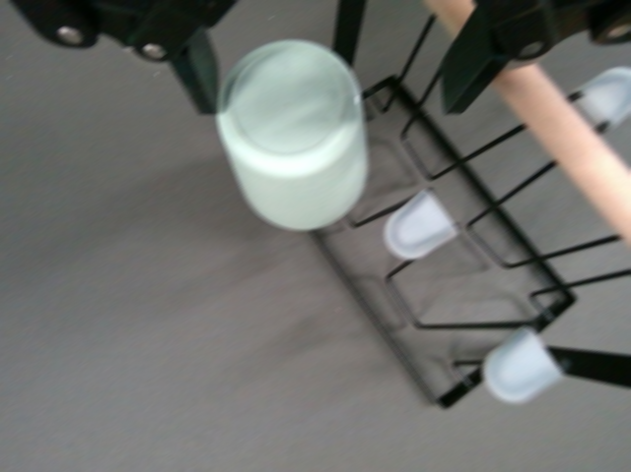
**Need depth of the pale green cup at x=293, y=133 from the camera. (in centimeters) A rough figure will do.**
14 cm or so.

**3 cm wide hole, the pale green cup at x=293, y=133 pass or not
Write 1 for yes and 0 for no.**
0

